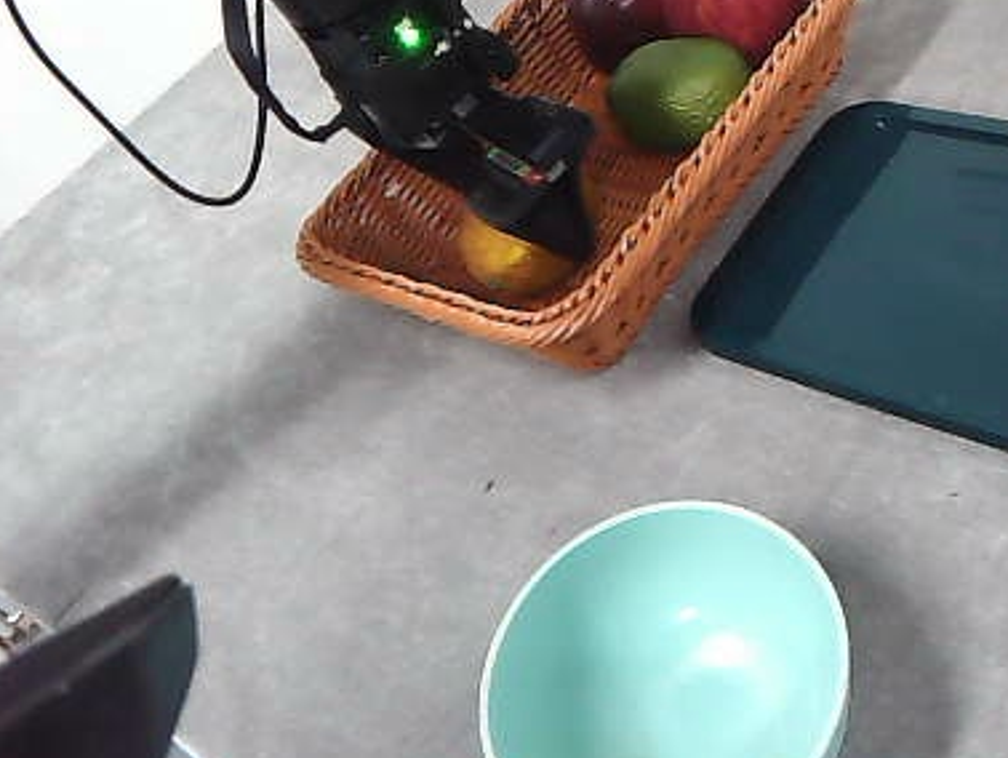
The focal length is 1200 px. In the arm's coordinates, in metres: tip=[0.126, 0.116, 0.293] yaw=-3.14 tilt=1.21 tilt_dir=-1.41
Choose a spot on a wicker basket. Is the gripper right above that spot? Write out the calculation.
Wicker basket: pixel (622, 294)
Where the gripper would land: below the picture
Error right in the picture ≈ -0.095 m
Error up in the picture ≈ 0.313 m
Picture right, in the arm's axes = (cos(yaw), sin(yaw)) = (cos(-3.14), sin(-3.14)) = (-1.000, -0.002)
Picture up, in the arm's axes = (-sin(yaw), cos(yaw)) = (0.002, -1.000)
Move = error right × picture right + error up × picture up = -0.095 × (-1.000, -0.002) + 0.313 × (0.002, -1.000) = (0.096, -0.313) m
Goal = tip + move = (0.126, 0.116) + (0.096, -0.313) = (0.222, -0.197) m
Distance to move = √(0.096² + (-0.313)²) = 0.327 m
Lined up (within 0.02 m)? 0.327 ≥ 0.02, so no
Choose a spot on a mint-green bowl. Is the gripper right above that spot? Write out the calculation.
Mint-green bowl: pixel (670, 687)
Where the gripper would land: below the picture
Error right in the picture ≈ -0.089 m
Error up in the picture ≈ 0.147 m
Picture right, in the arm's axes = (cos(yaw), sin(yaw)) = (cos(-3.14), sin(-3.14)) = (-1.000, -0.002)
Picture up, in the arm's axes = (-sin(yaw), cos(yaw)) = (0.002, -1.000)
Move = error right × picture right + error up × picture up = -0.089 × (-1.000, -0.002) + 0.147 × (0.002, -1.000) = (0.089, -0.147) m
Goal = tip + move = (0.126, 0.116) + (0.089, -0.147) = (0.215, -0.031) m
Distance to move = √(0.089² + (-0.147)²) = 0.172 m
Lined up (within 0.02 m)? 0.172 ≥ 0.02, so no
